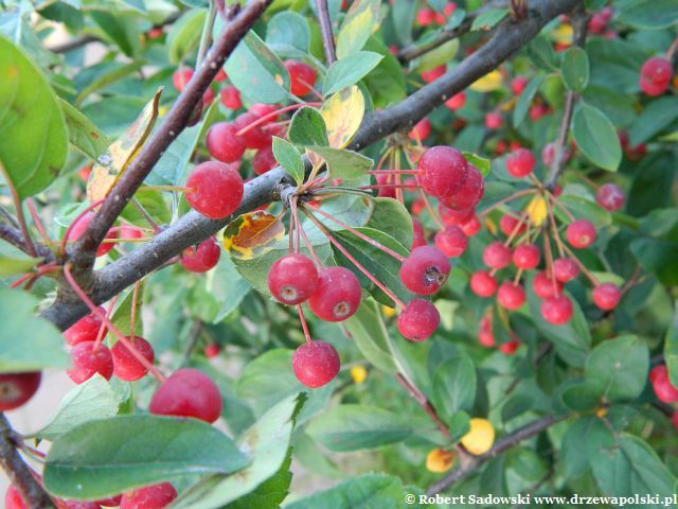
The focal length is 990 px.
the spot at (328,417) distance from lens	12.7 inches.
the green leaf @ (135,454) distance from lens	6.4 inches.
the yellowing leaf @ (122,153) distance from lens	7.5 inches.
